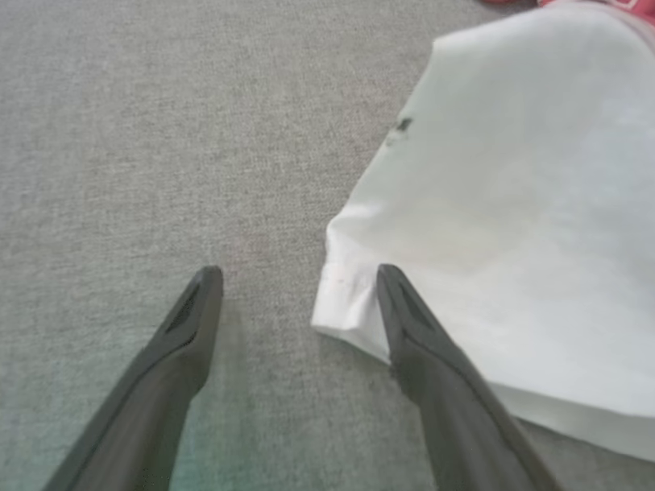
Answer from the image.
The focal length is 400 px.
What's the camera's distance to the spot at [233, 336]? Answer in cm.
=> 10.1
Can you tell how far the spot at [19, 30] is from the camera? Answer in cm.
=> 15.9
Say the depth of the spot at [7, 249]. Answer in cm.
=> 10.6
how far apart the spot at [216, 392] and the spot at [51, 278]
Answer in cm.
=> 5.7
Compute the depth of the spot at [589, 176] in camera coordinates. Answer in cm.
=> 10.2
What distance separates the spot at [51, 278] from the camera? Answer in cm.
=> 10.3
